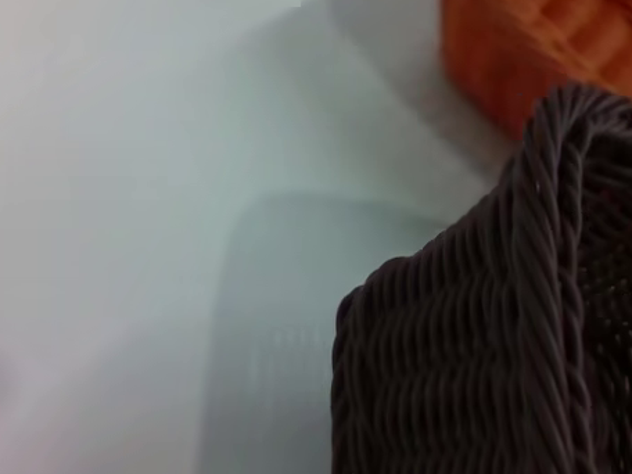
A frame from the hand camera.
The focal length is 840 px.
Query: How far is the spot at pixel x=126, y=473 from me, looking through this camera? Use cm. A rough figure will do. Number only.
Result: 33
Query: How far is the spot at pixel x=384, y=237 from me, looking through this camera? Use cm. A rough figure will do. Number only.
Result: 41
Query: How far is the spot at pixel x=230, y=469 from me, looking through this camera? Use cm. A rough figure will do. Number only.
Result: 34
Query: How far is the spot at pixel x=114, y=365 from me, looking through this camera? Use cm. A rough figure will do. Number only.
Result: 35
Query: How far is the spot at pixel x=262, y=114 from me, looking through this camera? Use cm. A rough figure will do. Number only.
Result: 43
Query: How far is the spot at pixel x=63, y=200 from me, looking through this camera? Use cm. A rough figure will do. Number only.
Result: 38
